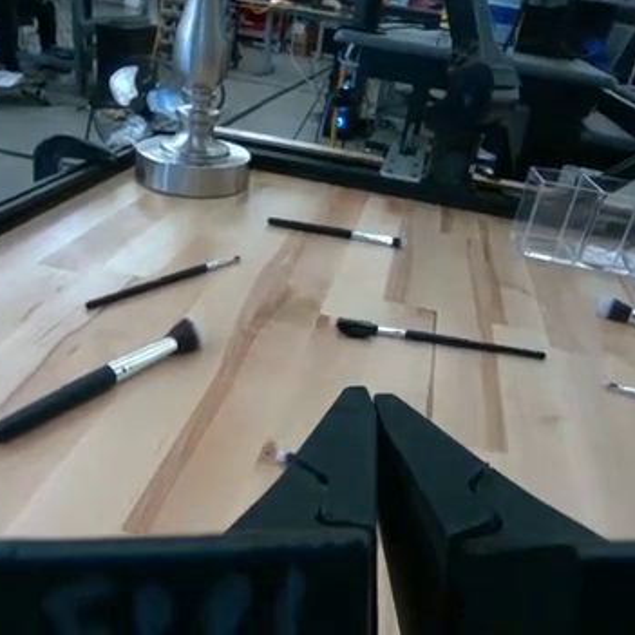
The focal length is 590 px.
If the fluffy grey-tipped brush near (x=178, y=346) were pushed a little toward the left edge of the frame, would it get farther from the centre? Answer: yes
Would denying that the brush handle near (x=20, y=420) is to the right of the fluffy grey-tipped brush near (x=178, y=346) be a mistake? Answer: no
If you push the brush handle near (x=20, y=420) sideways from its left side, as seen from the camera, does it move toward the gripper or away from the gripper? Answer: toward the gripper
